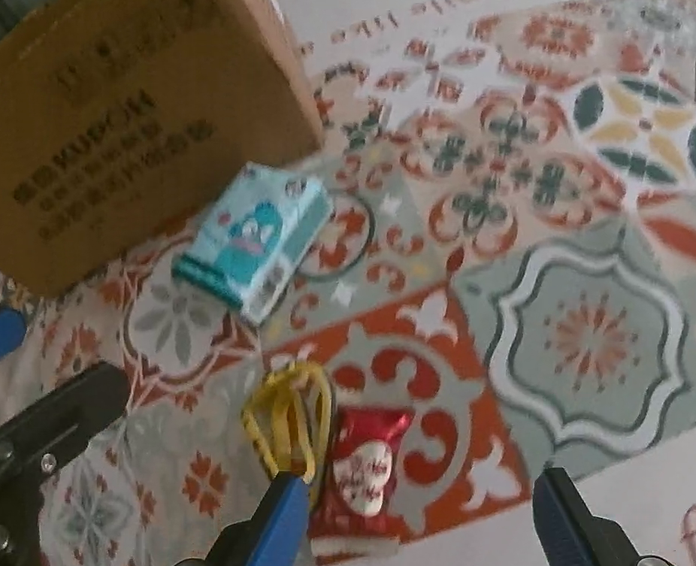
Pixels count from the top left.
### Which is nearer to us in this shot, point (185, 368) or point (270, 556)?
Point (270, 556).

### Guess how far point (252, 104) is from the lens. Measure in centimetres. A rough figure will do. Don't use digits.
Twenty-two centimetres.

### Range to point (506, 124) in centimetres? A rough figure will do. Don't use digits.
Twenty-three centimetres.

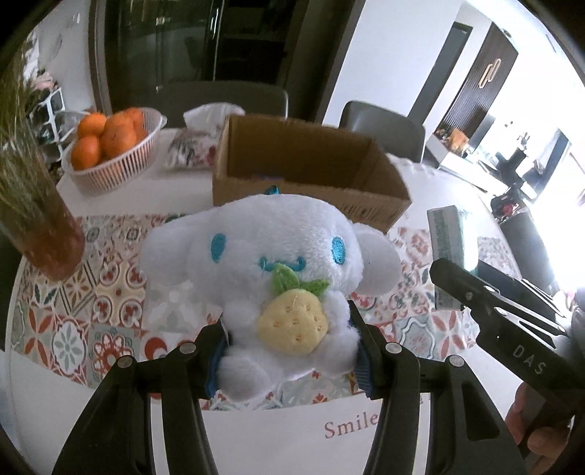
### Which is nearer to us in this shot, point (319, 246) or point (239, 130)?
Point (319, 246).

### Guess how far point (285, 247) is from the lens. Measure in centimetres. A rough figure will do. Don't use digits.
Eight centimetres.

### Range to point (395, 206) in centimetres? A rough figure will do. Don't use digits.
Twenty-five centimetres.

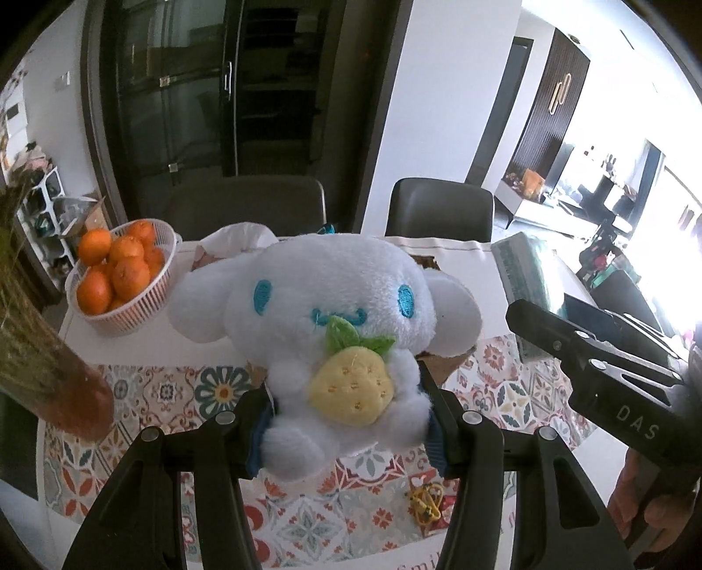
### Which is nearer to us in this shot, point (495, 145) or point (481, 234)?
Point (481, 234).

### Guess how far point (296, 422) is from the lens. Measure in centimetres. A rough figure will do. Don't use digits.
Eight centimetres.

### Range to point (344, 174) in centimetres? A rough figure will do. Don't use digits.
One hundred fifty-four centimetres.

